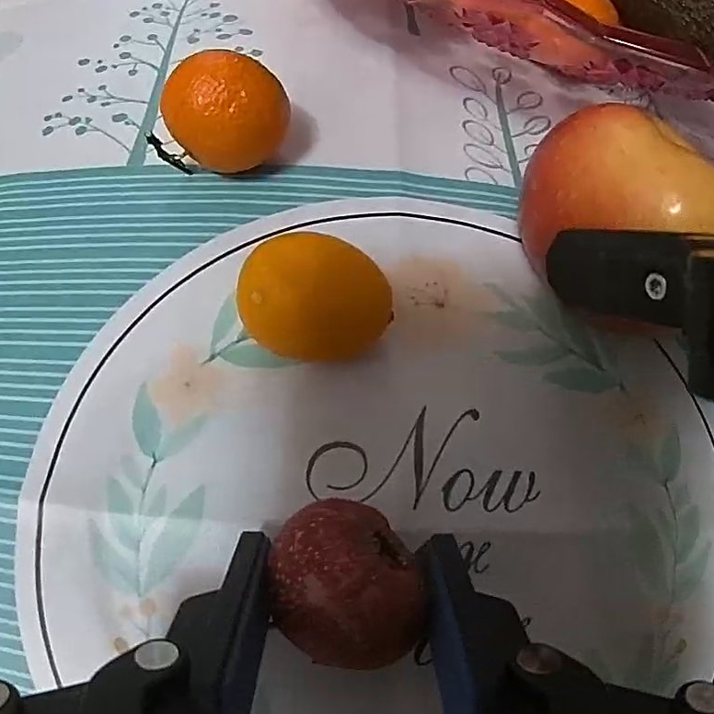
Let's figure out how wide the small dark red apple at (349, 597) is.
3.0cm

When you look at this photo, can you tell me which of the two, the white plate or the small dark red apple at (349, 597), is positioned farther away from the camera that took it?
The white plate

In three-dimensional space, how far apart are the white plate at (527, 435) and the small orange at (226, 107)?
12.0cm

